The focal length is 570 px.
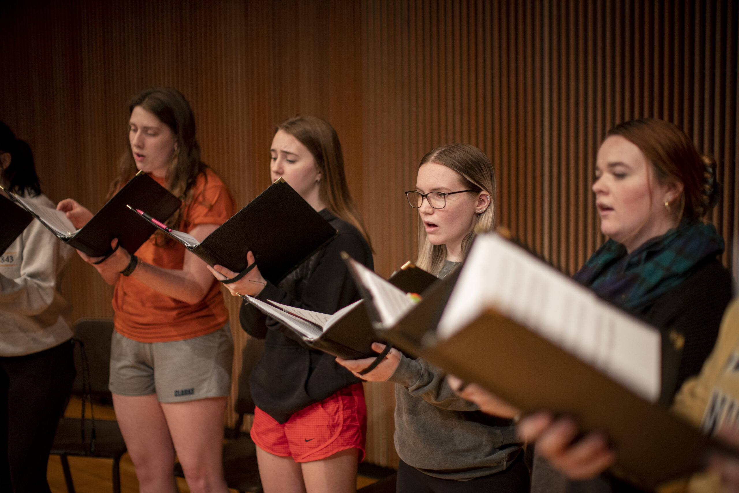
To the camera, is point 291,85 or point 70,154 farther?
point 70,154

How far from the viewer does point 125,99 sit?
4.57 meters

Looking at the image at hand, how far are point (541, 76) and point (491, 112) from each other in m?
0.31

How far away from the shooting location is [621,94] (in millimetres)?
2650

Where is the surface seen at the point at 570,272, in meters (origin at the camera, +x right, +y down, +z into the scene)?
(1.02, 0.13, 2.87)

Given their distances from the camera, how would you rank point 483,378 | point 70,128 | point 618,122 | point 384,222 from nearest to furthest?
point 483,378 < point 618,122 < point 384,222 < point 70,128

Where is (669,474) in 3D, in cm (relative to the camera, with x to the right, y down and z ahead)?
(42, 32, 80)

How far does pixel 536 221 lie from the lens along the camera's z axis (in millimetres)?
2938

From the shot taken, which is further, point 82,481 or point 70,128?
point 70,128

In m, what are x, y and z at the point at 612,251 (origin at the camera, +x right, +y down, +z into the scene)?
(0.54, 0.01, 1.27)

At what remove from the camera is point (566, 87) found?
280cm

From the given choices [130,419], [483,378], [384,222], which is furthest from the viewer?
[384,222]

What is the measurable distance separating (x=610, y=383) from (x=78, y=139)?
5.19 meters

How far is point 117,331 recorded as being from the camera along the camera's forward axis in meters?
2.28

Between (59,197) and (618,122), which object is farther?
(59,197)

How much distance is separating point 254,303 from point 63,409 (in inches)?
58.5

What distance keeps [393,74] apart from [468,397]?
8.44 ft

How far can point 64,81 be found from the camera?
194 inches

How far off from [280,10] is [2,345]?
2.61 meters

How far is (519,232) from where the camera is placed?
9.85 feet

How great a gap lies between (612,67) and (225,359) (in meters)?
2.18

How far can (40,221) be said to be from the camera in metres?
2.00

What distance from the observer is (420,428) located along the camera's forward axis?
1.57 meters
